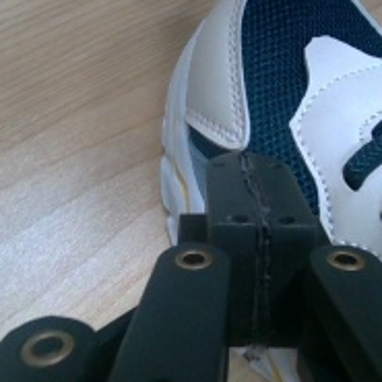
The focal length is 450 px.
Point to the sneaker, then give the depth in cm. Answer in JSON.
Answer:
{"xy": [356, 106], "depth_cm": 11.6}

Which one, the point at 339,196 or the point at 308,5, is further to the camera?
the point at 308,5

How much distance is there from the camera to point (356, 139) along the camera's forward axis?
11.2cm

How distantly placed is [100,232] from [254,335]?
0.235 feet

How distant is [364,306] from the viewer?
63 millimetres

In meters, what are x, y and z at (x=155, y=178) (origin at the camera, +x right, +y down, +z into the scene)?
(-0.011, -0.004, 0.151)

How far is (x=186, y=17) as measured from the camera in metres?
0.175

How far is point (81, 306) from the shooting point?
0.133 meters

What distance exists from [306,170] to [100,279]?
72 millimetres

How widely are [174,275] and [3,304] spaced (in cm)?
7.9

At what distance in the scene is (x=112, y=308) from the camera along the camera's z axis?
0.134 meters

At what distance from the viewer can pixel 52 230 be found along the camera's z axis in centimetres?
13.8

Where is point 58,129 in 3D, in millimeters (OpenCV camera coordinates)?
(-43, -20, 149)

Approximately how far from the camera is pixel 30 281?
132mm

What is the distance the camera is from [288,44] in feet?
0.373

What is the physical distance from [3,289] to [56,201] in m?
0.030

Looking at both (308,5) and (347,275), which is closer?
(347,275)

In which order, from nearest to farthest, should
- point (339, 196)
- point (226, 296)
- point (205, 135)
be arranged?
point (226, 296)
point (339, 196)
point (205, 135)
